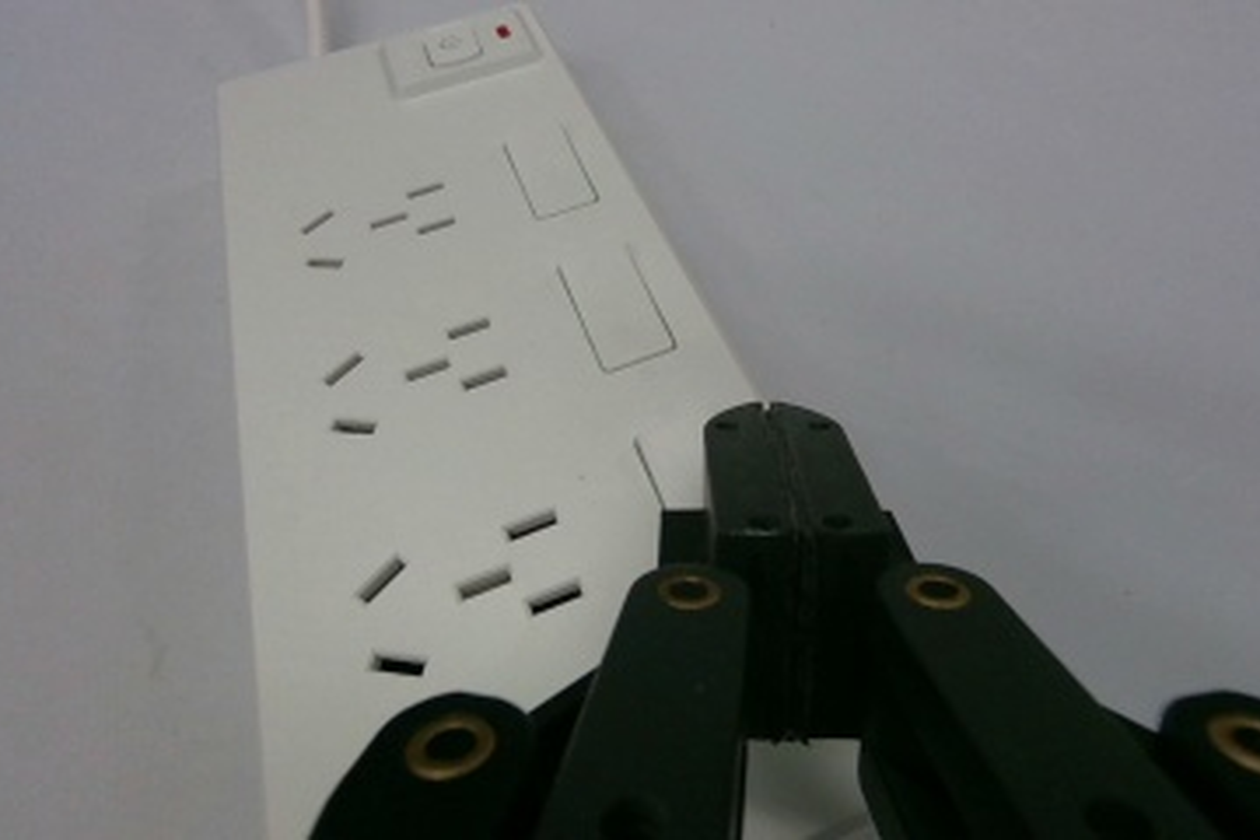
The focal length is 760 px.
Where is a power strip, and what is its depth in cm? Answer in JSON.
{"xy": [484, 362], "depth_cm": 13.3}
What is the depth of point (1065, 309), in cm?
16.4
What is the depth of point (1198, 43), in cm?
21.8
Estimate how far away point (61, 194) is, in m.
0.211
